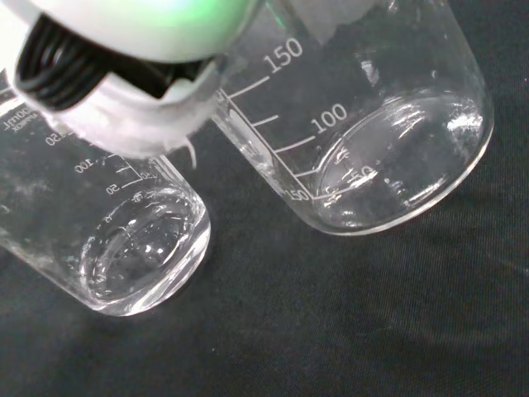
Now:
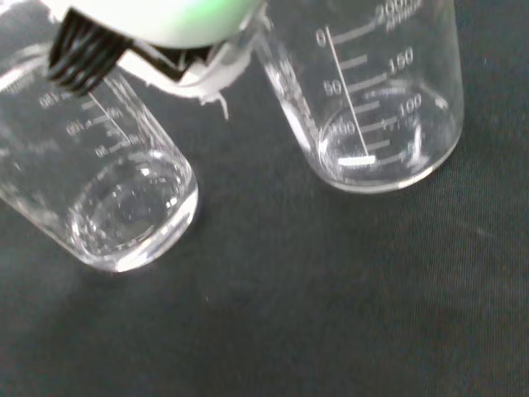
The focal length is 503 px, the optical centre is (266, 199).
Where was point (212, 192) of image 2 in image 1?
[225, 229]
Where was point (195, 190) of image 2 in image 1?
[207, 227]
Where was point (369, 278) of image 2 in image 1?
[396, 327]
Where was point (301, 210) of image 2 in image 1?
[319, 248]
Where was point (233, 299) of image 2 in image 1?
[242, 351]
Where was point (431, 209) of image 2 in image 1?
[469, 245]
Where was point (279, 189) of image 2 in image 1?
[296, 225]
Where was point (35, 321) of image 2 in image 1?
[37, 371]
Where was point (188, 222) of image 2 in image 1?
[199, 261]
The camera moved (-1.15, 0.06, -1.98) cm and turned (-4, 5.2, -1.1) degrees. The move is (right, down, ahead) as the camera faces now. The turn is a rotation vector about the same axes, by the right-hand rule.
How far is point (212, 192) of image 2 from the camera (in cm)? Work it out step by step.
Match in image 1: (225, 229)
Lens distortion: small
With the camera's turn undone = (225, 229) rotated by (4, -5.2, 1.1) degrees = (178, 193)
Parallax in x = 178 - 212 = -34 px
Pixels from centre = 178 - 266 = -88 px
Depth = (focal length * move right - pixels from centre * move ahead) / parallax = (503 * (-1.15) - (-88) * (-1.98)) / (-34) = (-578.45 - 174.24) / (-34) = -752.69 / (-34) = 22.1 cm
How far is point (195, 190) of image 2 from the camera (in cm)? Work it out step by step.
Match in image 1: (207, 227)
Lens distortion: small
With the camera's turn undone = (207, 227) rotated by (4, -5.2, 1.1) degrees = (160, 190)
Parallax in x = 160 - 195 = -35 px
Pixels from centre = 160 - 266 = -106 px
Depth = (focal length * move right - pixels from centre * move ahead) / parallax = (503 * (-1.15) - (-106) * (-1.98)) / (-35) = (-578.45 - 209.88) / (-35) = -788.33 / (-35) = 22.5 cm
